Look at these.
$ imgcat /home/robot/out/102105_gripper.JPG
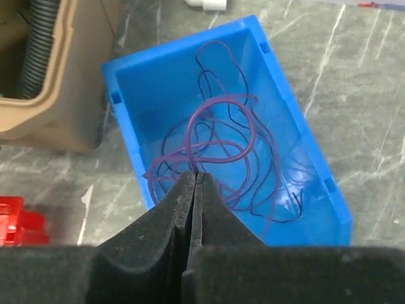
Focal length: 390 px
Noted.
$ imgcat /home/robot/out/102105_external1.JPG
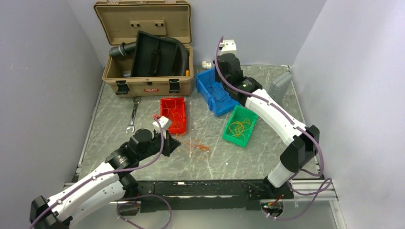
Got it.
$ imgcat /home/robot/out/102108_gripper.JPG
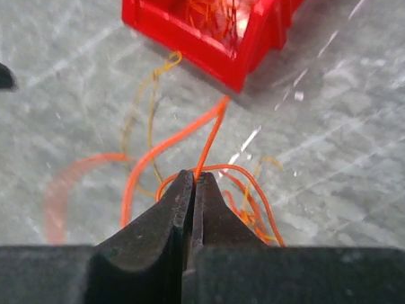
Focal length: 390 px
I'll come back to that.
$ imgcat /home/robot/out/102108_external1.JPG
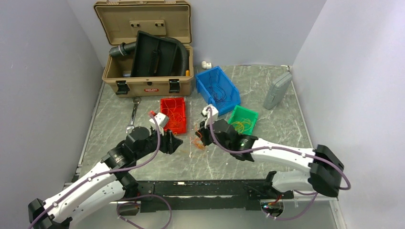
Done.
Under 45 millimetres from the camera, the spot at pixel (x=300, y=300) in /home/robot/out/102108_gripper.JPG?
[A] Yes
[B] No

[A]

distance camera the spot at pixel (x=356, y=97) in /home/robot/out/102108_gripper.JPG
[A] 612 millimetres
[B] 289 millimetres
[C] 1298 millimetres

[B]

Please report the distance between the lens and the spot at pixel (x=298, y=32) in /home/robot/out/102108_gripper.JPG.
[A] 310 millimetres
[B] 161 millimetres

[A]

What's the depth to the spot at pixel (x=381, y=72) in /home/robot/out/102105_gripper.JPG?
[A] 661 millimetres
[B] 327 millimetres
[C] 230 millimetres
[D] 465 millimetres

[D]

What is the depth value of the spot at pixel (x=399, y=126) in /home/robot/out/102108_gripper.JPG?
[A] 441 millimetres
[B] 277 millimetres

[B]

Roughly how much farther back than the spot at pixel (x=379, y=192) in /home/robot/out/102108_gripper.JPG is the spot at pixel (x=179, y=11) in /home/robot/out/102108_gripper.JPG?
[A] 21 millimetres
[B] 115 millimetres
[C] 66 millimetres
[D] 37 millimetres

[C]

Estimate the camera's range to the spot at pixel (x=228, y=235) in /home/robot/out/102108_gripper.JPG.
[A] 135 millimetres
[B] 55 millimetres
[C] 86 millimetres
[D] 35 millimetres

[C]

